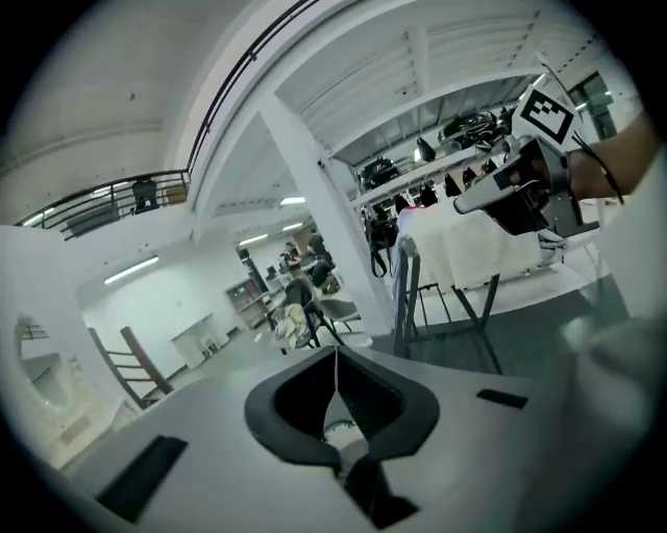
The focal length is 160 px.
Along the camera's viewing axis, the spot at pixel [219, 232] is 11.8 ft out.
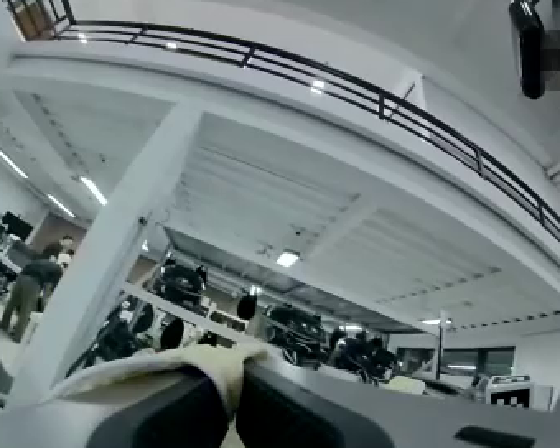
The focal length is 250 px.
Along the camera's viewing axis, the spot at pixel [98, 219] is 3.6 ft out.
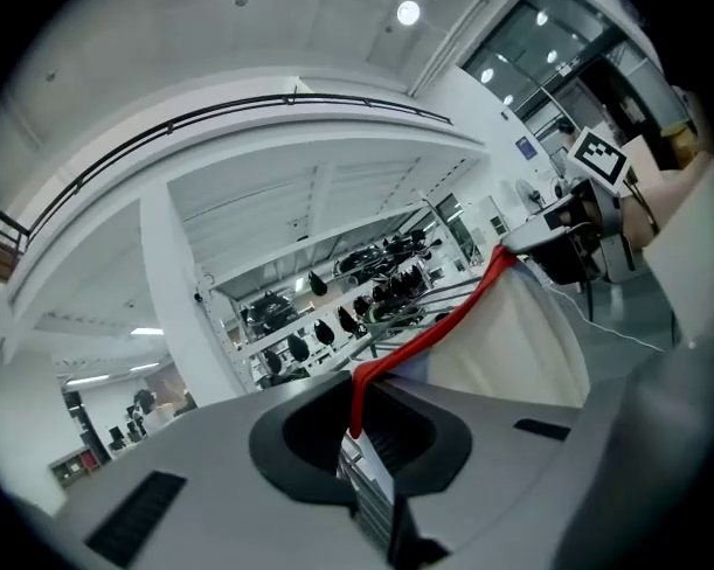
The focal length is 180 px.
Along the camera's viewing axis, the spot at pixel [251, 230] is 7.1 ft out.
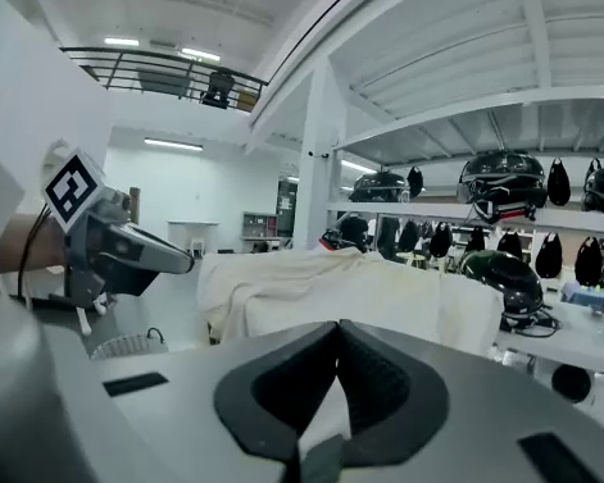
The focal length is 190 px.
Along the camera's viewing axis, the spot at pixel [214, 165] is 13.8 ft out.
